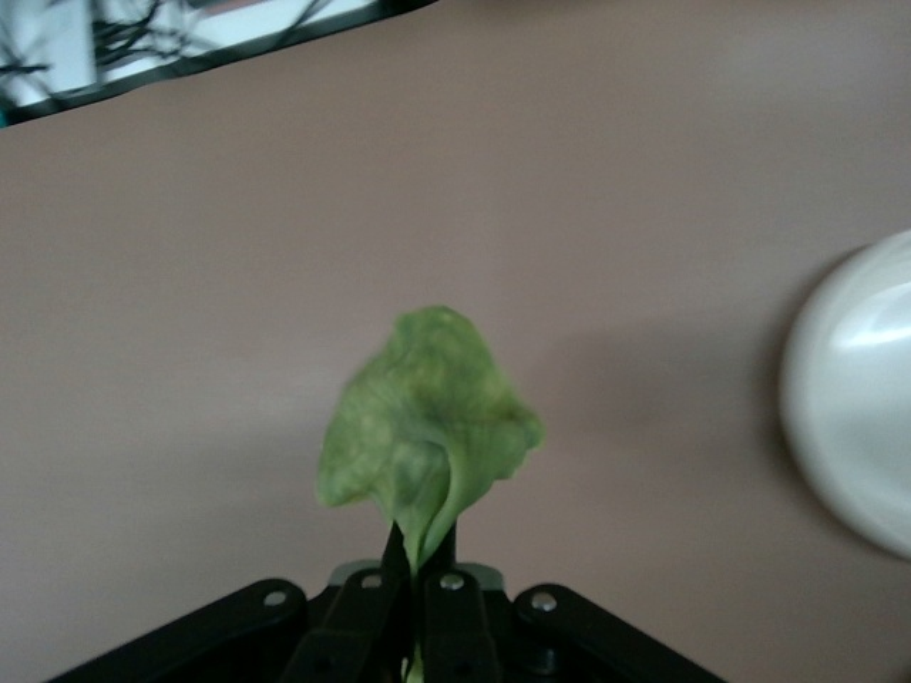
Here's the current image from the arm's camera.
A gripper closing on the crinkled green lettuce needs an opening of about 2.7 inches.
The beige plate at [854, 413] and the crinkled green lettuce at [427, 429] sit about 11.4 inches from each other.
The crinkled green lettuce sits 6.9 inches from the camera.
